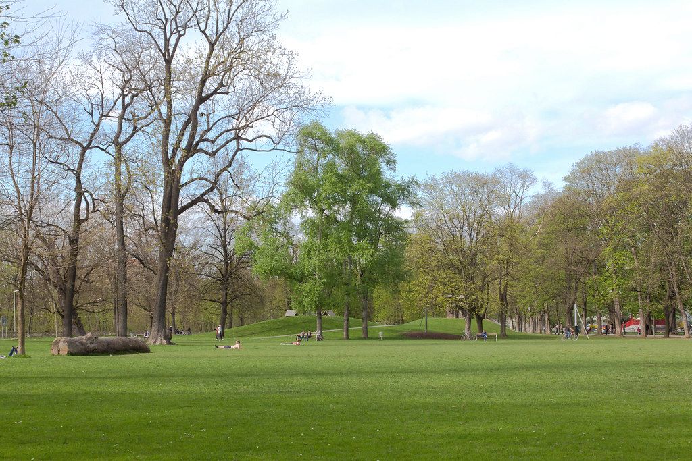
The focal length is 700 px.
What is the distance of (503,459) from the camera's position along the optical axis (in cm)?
884

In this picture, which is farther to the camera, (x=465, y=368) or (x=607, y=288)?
(x=607, y=288)

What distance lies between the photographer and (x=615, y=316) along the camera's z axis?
69.8 metres

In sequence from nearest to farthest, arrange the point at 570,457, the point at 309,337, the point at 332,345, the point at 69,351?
the point at 570,457, the point at 69,351, the point at 332,345, the point at 309,337

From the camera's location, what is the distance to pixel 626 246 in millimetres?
65250

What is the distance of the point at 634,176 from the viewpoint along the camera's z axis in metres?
64.9

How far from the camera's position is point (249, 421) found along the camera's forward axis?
11.9m

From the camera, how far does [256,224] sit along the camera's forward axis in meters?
61.2

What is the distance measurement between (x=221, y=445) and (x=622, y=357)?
2343 centimetres

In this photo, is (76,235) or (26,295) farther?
(26,295)

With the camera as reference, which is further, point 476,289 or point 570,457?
point 476,289

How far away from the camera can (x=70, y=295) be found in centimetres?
5362

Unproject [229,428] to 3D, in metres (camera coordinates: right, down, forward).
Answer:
(-1.88, 3.19, 11.21)

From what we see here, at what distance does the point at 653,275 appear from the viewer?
194 ft

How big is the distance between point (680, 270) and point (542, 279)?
1351 centimetres

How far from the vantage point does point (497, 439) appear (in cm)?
1019

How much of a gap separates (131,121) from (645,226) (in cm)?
4402

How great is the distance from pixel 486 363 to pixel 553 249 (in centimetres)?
4784

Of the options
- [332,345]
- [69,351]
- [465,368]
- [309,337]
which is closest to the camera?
[465,368]

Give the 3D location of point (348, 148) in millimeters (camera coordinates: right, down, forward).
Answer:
(213, -7374, 62688)

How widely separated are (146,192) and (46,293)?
2199cm

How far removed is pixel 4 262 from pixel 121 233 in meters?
17.8

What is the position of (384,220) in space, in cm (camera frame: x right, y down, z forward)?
(344, -91, 6269)
